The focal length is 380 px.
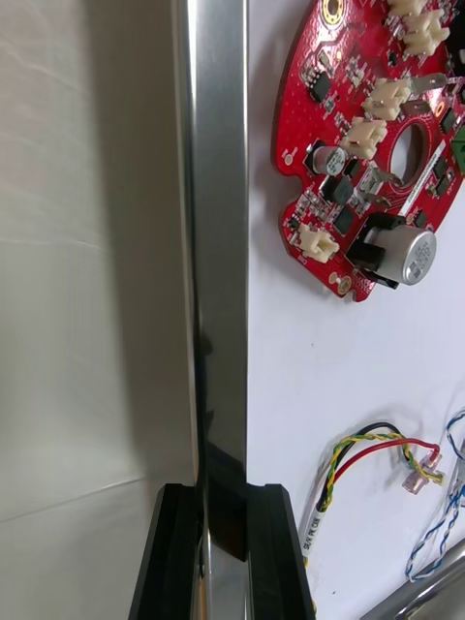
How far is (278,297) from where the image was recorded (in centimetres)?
11.8

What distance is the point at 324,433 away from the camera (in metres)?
0.151

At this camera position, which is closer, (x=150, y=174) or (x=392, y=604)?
(x=150, y=174)

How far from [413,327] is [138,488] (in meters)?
0.121

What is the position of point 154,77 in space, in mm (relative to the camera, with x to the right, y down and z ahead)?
(-15, -49, 80)

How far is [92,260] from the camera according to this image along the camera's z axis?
86 mm

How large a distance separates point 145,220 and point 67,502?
0.079 meters

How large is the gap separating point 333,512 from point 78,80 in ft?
0.619

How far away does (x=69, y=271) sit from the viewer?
8.5 cm

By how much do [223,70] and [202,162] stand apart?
0.015 m

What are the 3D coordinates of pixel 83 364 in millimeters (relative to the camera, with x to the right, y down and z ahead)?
(-34, 13, 93)

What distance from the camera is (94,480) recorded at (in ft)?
0.347

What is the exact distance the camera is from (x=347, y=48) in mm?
98

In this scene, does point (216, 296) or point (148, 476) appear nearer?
point (216, 296)

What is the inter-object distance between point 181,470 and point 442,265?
0.126 metres

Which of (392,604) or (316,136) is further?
(392,604)

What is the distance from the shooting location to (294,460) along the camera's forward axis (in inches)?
5.84

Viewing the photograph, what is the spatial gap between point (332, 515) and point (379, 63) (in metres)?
0.178

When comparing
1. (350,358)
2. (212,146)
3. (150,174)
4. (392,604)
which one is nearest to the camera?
(212,146)

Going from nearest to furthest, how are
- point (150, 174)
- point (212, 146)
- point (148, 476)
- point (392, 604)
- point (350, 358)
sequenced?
point (212, 146), point (150, 174), point (148, 476), point (350, 358), point (392, 604)

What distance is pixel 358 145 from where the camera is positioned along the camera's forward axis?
0.106 meters

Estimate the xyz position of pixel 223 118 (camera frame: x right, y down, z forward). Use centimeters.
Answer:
(0.0, -3.2, 6.4)

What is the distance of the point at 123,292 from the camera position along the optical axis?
0.303 feet
